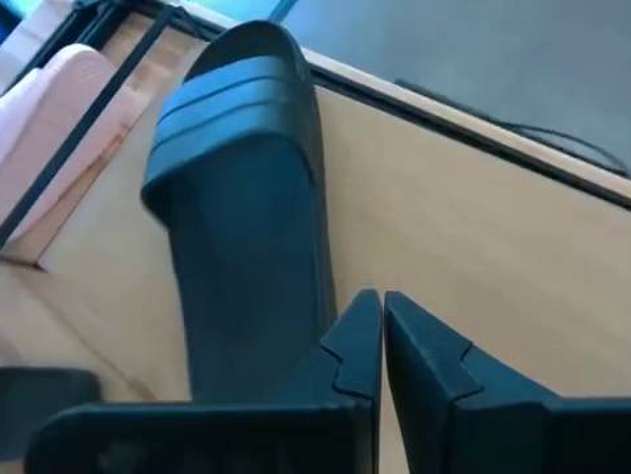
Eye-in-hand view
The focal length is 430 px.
deeper object, point x=250, y=219 vs point x=355, y=108:
point x=355, y=108
point x=208, y=38 distance from viewpoint (centimeters):
53
lens-to-point x=13, y=141 distance (centimeters):
46
distance camera to point x=446, y=191 (centimeters):
22
